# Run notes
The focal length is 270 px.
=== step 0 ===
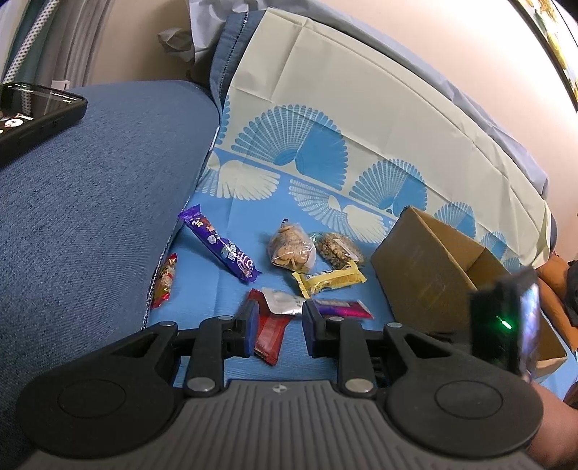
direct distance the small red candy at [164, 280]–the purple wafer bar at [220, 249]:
7.8 cm
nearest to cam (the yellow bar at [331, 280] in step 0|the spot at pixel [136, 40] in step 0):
the yellow bar at [331, 280] in step 0
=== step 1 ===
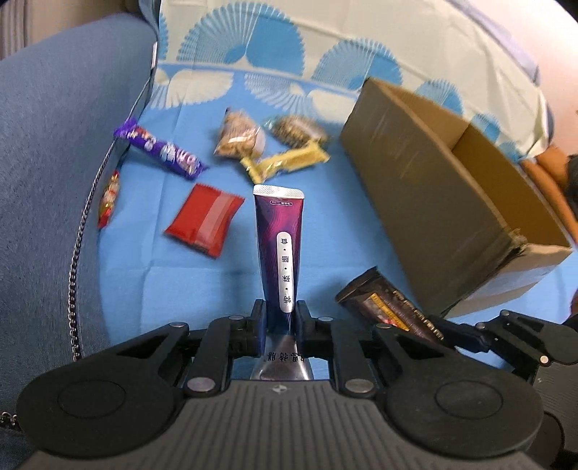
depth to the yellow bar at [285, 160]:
31.7 cm
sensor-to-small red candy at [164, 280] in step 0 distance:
24.6 cm
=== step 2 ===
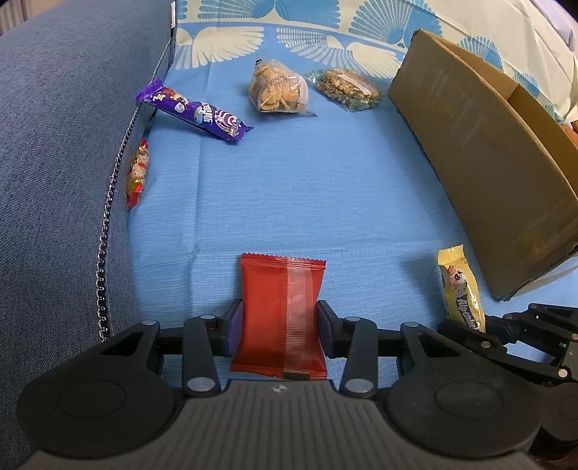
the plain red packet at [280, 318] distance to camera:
14.4 cm
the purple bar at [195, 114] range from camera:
22.3 cm
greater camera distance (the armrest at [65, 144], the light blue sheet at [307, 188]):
the light blue sheet
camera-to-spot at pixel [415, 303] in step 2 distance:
18.7 cm
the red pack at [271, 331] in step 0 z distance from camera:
25.1 cm
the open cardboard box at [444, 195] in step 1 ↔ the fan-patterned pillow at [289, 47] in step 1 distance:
46.9 cm
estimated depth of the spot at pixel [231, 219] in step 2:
20.3 cm
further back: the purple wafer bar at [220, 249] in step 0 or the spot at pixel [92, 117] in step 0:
the purple wafer bar at [220, 249] in step 0
